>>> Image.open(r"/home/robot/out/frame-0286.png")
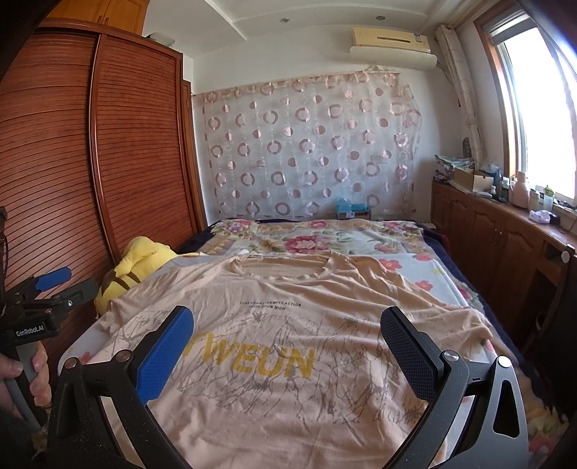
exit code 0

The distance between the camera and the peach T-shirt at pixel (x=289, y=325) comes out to 11.4 inches.
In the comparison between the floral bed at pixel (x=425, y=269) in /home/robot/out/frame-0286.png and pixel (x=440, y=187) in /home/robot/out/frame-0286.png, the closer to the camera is the floral bed at pixel (x=425, y=269) in /home/robot/out/frame-0286.png.
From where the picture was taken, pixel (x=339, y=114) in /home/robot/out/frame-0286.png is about 67.3 inches away.
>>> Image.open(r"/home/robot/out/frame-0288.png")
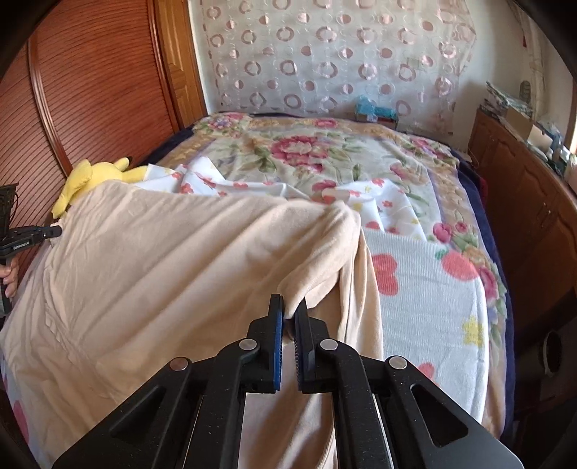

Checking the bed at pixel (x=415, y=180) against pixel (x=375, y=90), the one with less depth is the bed at pixel (x=415, y=180).
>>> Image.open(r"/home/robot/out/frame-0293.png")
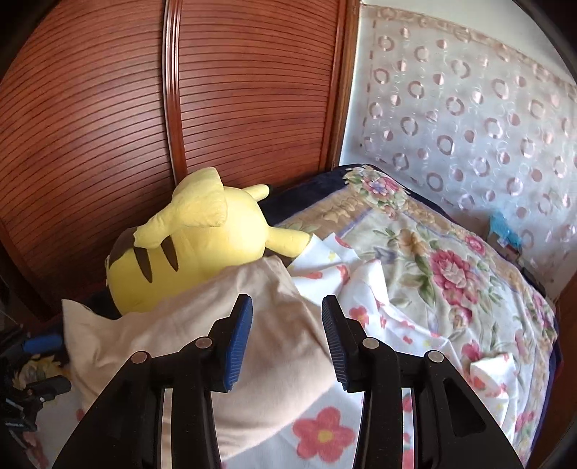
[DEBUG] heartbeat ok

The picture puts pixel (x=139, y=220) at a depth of 20.7 inches.
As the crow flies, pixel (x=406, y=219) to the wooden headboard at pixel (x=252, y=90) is 29.2 inches.
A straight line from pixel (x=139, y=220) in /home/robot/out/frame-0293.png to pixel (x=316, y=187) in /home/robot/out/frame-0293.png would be 25.3 inches long.
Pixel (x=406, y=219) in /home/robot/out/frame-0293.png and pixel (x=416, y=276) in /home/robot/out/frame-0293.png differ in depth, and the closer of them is pixel (x=416, y=276) in /home/robot/out/frame-0293.png.
